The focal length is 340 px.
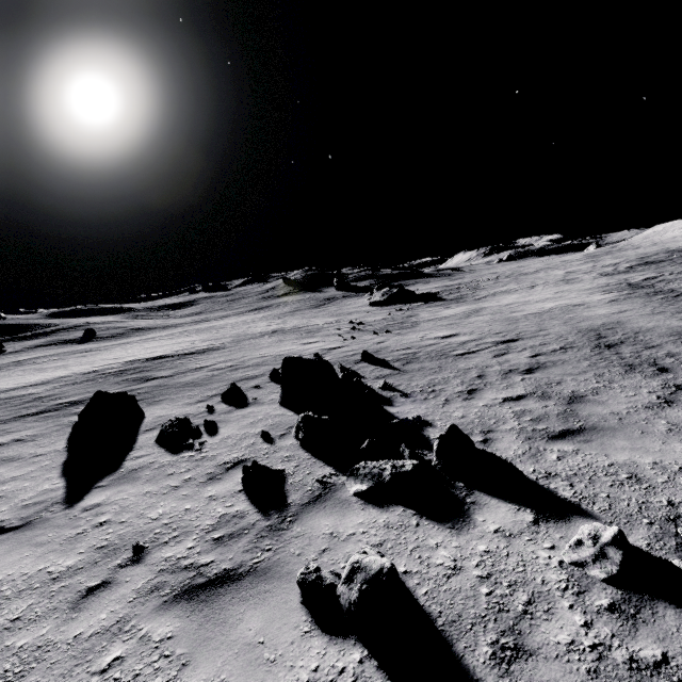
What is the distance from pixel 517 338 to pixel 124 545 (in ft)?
45.6

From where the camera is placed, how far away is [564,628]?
2.73 meters

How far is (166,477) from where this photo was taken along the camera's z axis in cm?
618

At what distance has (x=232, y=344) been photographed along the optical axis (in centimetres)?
2378

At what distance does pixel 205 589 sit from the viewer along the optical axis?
140 inches

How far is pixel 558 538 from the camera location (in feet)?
12.0

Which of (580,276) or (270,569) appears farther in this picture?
(580,276)

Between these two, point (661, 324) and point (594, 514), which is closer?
point (594, 514)

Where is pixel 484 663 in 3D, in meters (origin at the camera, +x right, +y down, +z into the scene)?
(1.07, 2.41, 2.55)

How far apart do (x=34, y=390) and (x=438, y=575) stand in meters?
21.5

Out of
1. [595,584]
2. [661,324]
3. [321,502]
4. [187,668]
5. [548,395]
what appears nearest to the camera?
[187,668]

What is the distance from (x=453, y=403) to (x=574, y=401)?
2.45m

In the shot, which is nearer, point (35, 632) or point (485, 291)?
point (35, 632)

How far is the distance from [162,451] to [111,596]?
162 inches

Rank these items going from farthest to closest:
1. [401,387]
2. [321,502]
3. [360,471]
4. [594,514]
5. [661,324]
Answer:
[661,324]
[401,387]
[360,471]
[321,502]
[594,514]

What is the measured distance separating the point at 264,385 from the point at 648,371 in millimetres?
10988

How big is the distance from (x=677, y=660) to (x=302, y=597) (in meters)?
2.90

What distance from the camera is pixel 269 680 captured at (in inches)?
103

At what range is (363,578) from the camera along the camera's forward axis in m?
3.02

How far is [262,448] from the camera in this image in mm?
6965

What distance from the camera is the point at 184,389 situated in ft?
43.3

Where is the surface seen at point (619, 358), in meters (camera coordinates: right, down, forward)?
(7.81, 0.49, 9.56)

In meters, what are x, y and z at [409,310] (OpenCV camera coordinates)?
(6.25, -2.76, 31.02)
